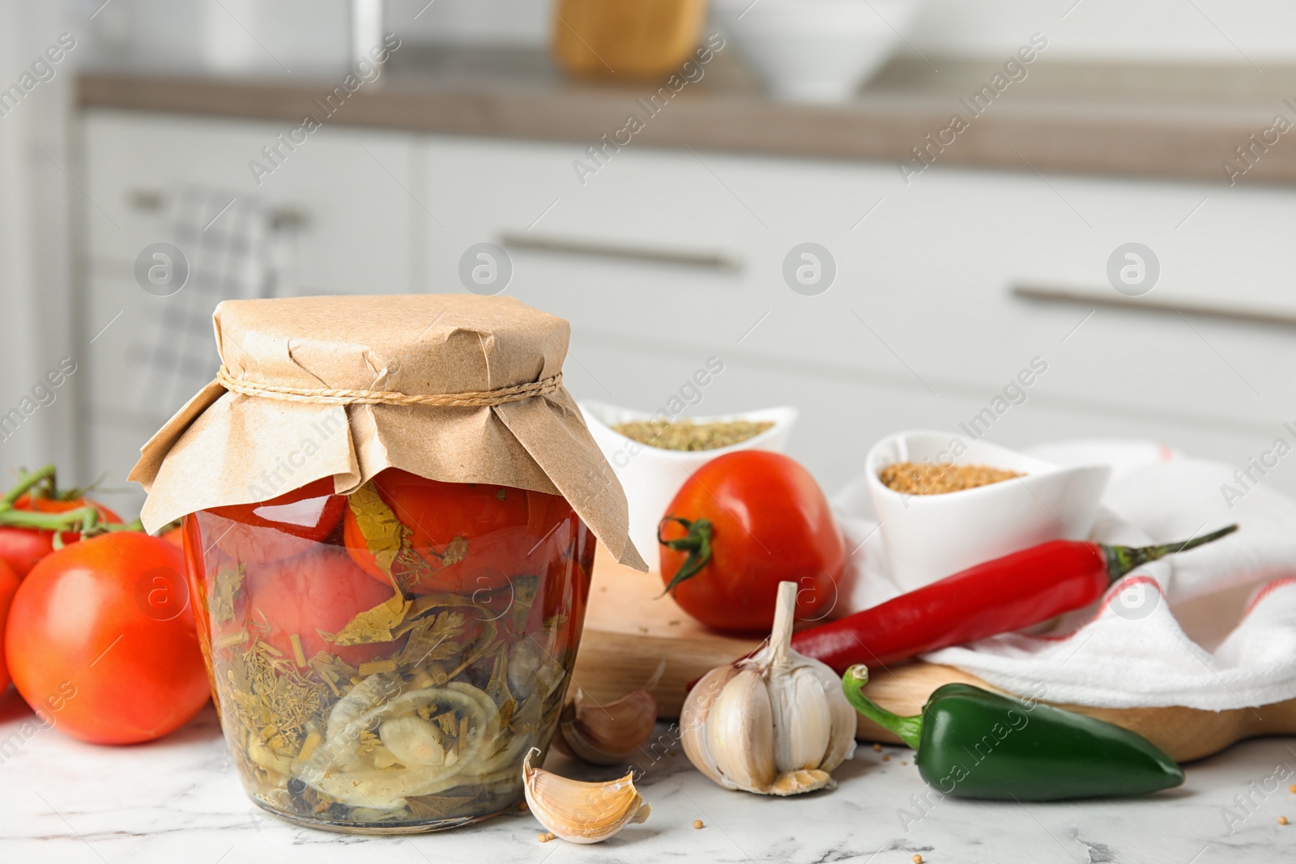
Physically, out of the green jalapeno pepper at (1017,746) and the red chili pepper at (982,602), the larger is the red chili pepper.
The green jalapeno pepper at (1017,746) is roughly 0.028 m across.
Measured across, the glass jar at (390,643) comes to 0.102 m.
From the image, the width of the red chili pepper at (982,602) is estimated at 0.023 m.
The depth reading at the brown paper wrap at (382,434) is 0.486 m.
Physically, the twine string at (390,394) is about 0.089 m in length.
